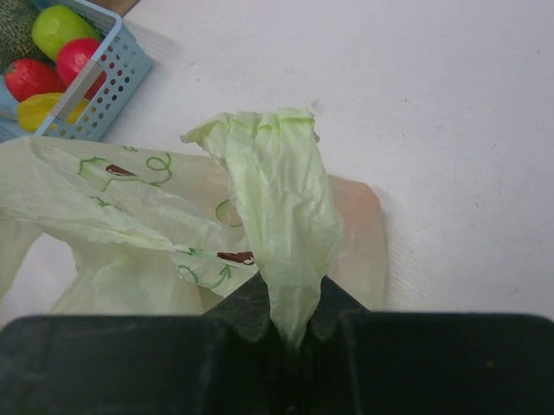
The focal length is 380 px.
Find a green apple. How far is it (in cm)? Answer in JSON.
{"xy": [61, 26], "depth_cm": 48.9}
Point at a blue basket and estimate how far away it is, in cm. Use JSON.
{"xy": [122, 60], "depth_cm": 47.6}
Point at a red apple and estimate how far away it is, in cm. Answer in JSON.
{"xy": [76, 52], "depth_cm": 46.7}
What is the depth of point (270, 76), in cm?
47.4
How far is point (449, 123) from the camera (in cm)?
39.9
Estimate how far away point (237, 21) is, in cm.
51.5
